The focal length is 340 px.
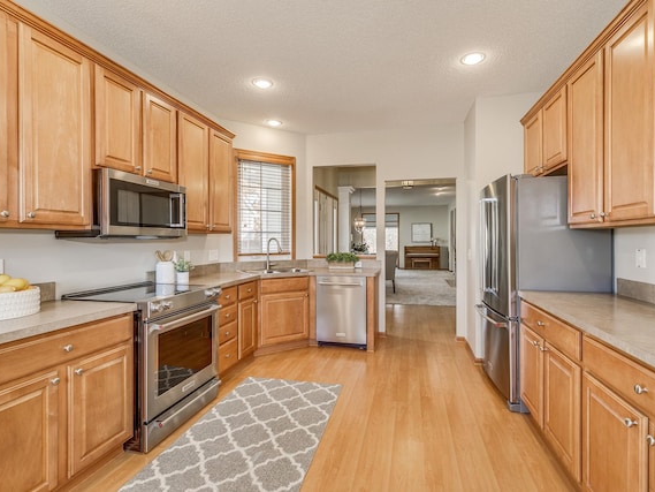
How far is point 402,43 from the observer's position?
7.84 ft

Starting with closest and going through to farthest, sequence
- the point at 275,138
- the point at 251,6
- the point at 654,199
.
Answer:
the point at 654,199, the point at 251,6, the point at 275,138

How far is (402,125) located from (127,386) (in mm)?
3796

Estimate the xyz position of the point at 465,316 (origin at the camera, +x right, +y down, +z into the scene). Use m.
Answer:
(1.64, 0.83, 3.94)

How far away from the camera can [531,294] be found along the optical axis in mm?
2205

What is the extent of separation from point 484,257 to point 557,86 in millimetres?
1404

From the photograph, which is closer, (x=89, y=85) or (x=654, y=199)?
(x=654, y=199)

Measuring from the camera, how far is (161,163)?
266 centimetres

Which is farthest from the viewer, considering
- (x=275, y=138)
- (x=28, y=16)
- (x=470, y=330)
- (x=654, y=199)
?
(x=275, y=138)

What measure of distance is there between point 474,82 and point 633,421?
2.79m

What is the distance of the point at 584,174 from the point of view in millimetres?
1972

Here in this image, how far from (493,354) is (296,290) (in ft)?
6.79

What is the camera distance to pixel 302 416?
2389 millimetres

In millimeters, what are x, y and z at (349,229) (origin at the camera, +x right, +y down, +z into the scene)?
(448, -329, 6803)

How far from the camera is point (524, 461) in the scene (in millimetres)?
1873

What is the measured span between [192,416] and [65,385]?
3.34ft

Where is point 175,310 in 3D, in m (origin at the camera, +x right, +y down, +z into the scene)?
(-0.99, 0.42, 2.23)

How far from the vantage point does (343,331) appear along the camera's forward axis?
381cm

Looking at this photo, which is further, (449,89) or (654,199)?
(449,89)

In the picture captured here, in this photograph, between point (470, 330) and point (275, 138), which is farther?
point (275, 138)

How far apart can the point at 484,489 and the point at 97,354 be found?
2.09 m

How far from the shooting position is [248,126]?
13.7 feet

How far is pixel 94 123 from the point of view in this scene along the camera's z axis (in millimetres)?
2089
